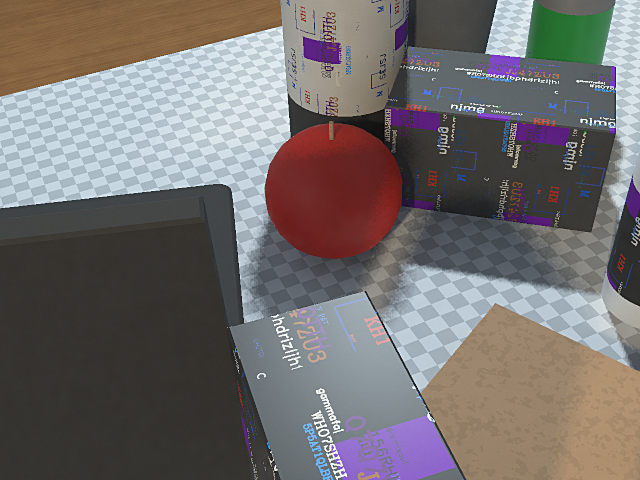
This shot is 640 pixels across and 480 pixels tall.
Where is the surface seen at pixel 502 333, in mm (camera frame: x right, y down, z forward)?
(86, 44, 384)

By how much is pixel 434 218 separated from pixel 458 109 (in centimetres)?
7.1

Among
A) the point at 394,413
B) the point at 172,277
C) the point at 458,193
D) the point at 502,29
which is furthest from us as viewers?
the point at 502,29

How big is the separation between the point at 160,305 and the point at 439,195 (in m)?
0.285

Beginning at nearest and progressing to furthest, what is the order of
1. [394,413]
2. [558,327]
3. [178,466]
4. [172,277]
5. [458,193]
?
1. [394,413]
2. [172,277]
3. [178,466]
4. [558,327]
5. [458,193]

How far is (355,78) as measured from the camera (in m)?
0.477

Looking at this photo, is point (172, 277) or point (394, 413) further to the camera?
point (172, 277)

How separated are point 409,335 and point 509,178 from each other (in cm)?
11.1

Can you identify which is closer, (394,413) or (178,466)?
(394,413)

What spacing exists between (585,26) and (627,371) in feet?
0.792

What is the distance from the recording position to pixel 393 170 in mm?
431

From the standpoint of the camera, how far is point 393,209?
16.99 inches

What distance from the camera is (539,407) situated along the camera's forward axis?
0.352m

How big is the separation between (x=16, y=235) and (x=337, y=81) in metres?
0.314

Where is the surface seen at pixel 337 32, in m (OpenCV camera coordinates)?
(0.010, -0.117, 0.458)

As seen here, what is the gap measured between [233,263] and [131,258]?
242mm

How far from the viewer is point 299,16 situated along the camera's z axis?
1.516 ft

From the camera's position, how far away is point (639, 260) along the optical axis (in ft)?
1.276

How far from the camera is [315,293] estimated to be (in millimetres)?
440

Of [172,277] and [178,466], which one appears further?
[178,466]

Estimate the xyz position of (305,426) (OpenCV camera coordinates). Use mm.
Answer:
(-3, 42, 184)

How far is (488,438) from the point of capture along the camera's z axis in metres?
0.342

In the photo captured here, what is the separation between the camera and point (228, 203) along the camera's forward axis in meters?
0.481
